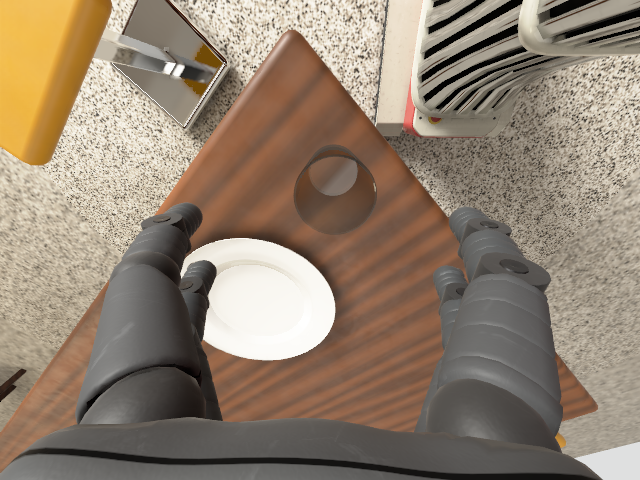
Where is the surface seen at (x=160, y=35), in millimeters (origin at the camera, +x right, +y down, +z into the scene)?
(-568, -728, 842)

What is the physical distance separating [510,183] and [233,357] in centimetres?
132.7

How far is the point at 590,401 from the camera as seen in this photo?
54.5 centimetres

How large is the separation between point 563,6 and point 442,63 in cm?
33.5

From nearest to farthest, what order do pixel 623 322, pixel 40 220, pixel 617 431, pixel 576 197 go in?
1. pixel 576 197
2. pixel 40 220
3. pixel 623 322
4. pixel 617 431

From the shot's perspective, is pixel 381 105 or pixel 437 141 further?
pixel 437 141

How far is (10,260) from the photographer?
141.3 centimetres

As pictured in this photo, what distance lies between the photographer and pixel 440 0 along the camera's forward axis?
2.003 feet

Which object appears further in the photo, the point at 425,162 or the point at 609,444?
the point at 609,444

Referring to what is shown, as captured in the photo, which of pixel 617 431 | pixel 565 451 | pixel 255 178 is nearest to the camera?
pixel 255 178

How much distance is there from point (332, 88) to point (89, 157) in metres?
1.392

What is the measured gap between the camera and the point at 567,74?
35.29 inches

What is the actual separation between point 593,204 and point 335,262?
4.930ft

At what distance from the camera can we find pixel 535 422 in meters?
0.036

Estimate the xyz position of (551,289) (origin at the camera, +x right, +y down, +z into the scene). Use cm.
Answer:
(135.4, 29.0, 138.3)

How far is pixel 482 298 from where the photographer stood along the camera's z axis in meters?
0.062

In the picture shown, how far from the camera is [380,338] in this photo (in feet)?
1.524

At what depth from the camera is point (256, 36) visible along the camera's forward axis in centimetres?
87.3

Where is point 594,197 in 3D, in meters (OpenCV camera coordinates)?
(1.296, -0.201, 1.116)

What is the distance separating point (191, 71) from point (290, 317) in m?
0.996

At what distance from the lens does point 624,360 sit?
5.437 feet

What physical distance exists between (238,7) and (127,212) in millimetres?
1065
